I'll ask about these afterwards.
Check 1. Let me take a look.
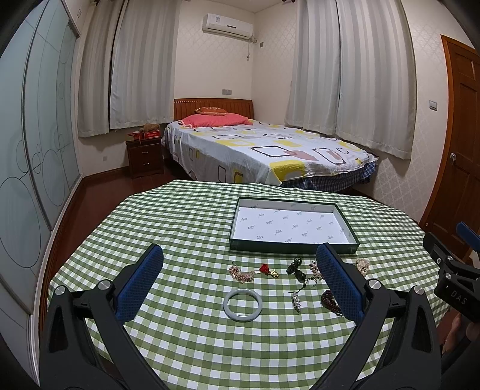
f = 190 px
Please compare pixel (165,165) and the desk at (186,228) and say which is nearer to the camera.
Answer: desk at (186,228)
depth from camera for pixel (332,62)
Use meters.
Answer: 1.49
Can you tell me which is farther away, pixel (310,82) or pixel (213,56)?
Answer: pixel (213,56)
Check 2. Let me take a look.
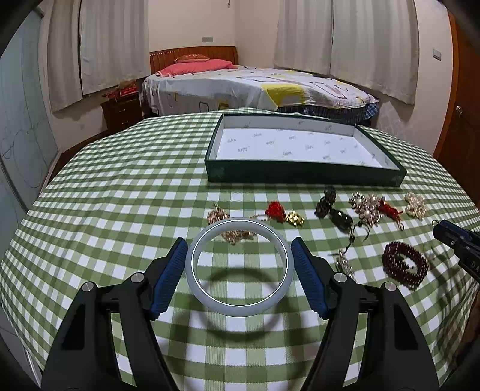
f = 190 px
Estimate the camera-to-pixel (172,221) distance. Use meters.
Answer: 0.19
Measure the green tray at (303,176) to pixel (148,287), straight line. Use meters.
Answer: 0.22
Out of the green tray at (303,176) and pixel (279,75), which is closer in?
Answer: green tray at (303,176)
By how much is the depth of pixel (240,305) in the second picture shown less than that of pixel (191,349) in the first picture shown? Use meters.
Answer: 0.11
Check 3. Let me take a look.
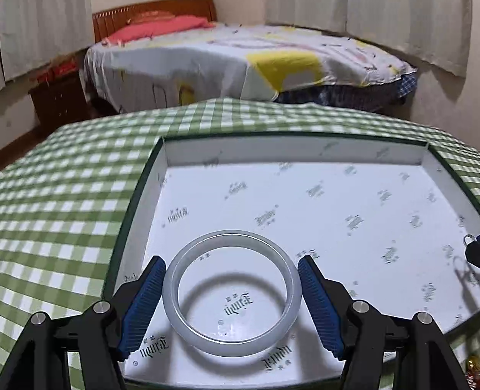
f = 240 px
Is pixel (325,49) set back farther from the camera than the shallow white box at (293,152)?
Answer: Yes
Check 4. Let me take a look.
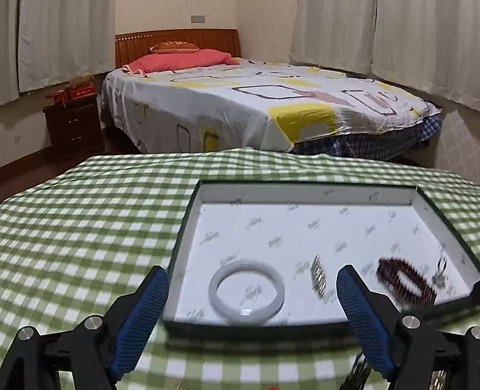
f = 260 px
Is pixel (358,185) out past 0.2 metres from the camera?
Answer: Yes
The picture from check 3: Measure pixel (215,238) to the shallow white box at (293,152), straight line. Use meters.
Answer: 0.15
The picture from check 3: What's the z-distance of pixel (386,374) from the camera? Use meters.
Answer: 0.09
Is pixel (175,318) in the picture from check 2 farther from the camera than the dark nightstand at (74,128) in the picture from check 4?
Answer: No
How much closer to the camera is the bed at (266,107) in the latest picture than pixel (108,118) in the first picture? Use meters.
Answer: 1.20
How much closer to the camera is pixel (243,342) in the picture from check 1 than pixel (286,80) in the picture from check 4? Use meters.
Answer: 0.84
